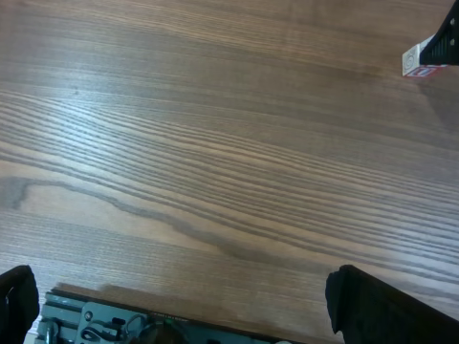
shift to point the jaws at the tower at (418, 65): 27.9 centimeters right, then 2.5 centimeters up
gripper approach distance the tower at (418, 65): 32.1 centimeters
